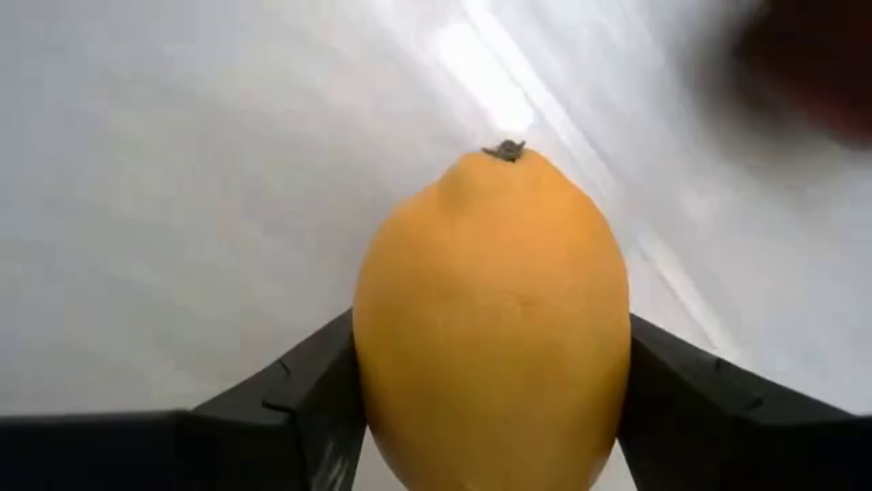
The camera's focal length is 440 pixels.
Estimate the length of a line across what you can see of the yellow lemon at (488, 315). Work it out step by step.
True size ≈ 5.2 cm
Opposite edges: (353, 315), (628, 315)
Apparent size = 628 - 353 = 275 px
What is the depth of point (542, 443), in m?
0.07
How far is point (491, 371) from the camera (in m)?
0.07
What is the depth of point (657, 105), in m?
0.16
